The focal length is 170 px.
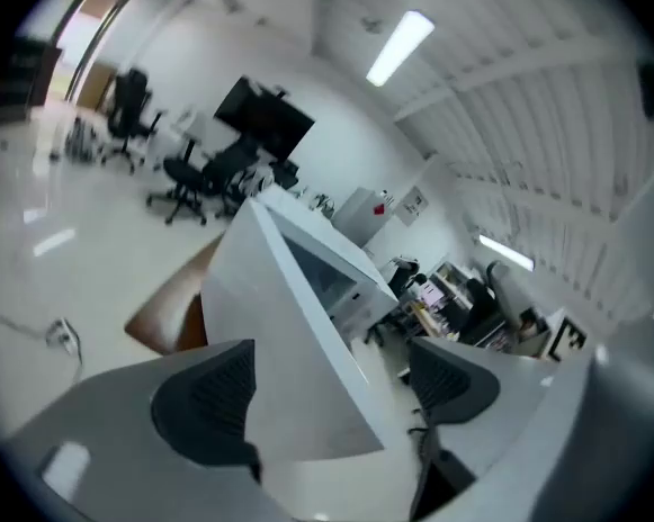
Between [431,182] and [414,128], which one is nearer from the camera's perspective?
[414,128]

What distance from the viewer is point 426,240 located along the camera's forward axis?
3.03 metres

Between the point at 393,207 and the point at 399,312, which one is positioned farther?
the point at 393,207

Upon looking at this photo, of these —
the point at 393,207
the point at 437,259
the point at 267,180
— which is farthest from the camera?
the point at 437,259

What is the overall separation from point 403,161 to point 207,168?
286.0 cm

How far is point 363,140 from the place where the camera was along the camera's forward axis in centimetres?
229.4

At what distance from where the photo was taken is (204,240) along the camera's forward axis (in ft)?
4.74

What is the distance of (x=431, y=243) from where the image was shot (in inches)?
121.25

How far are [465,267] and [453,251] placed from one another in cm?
72.1

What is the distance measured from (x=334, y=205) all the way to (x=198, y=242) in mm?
2032

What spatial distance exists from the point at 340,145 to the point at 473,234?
3427 mm

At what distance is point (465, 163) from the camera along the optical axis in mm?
1953

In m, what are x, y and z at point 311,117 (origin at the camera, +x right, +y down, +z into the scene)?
(-0.224, -1.971, 1.926)

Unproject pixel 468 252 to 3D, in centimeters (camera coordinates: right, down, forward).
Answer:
(336.8, -21.0, 333.1)

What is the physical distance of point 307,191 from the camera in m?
1.91

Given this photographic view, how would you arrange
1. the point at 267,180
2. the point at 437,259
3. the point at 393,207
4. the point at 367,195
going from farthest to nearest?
the point at 437,259 → the point at 393,207 → the point at 367,195 → the point at 267,180

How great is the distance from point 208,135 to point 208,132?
2.12 inches

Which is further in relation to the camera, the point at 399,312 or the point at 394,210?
the point at 394,210

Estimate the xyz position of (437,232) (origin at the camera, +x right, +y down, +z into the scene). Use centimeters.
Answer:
(217.7, -57.5, 298.0)

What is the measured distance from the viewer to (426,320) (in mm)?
2215

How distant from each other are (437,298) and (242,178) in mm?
3625

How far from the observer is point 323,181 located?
8.292 ft

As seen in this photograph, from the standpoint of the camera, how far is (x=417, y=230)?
2.90 meters
